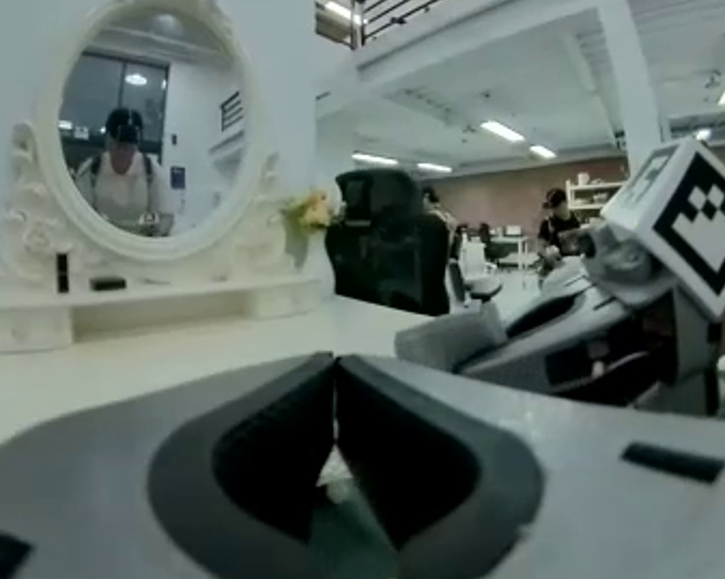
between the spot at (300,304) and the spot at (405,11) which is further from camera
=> spot at (405,11)
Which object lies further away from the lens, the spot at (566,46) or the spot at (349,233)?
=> spot at (566,46)
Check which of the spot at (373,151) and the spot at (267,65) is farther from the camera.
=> spot at (373,151)
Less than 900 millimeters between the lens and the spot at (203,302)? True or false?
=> true
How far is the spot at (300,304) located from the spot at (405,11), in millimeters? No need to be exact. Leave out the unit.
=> 3549
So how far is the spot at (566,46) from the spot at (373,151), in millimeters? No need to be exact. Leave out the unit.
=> 3188
